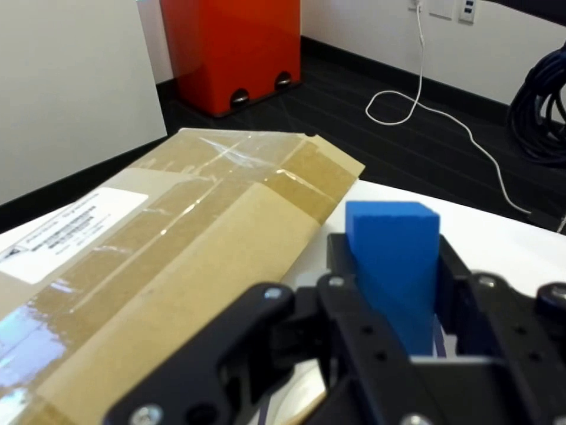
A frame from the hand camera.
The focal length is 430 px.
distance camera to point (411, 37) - 6.2 ft
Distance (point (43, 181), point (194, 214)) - 4.6 ft
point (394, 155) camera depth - 5.4 ft
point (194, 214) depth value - 0.8 ft
